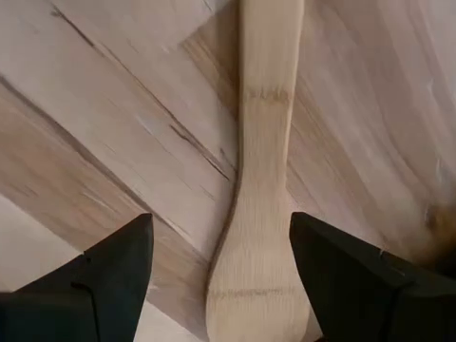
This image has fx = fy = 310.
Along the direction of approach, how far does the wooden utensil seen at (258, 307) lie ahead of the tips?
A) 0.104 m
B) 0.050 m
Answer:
B
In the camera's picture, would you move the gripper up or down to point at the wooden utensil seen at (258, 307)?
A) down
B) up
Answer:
A
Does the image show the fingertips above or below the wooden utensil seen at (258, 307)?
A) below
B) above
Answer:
B
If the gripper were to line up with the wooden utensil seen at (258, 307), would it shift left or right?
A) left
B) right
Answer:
B
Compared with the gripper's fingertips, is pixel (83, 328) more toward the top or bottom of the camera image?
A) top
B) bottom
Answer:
B
